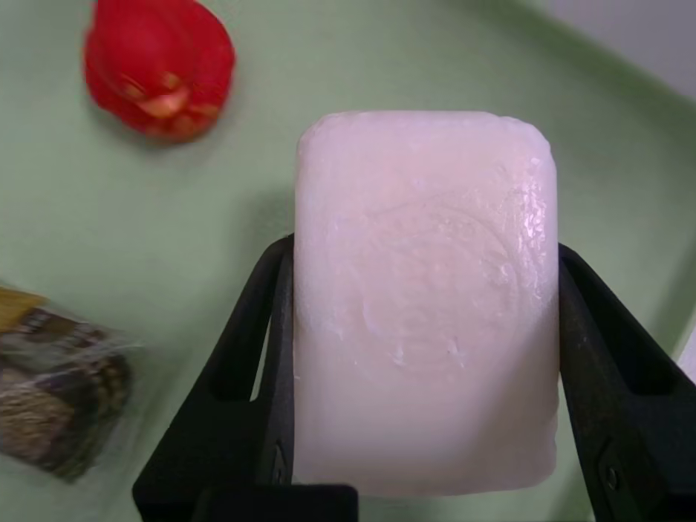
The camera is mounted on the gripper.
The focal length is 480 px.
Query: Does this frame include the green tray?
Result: Yep.
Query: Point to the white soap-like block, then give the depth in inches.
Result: (x=423, y=297), 4.3 inches
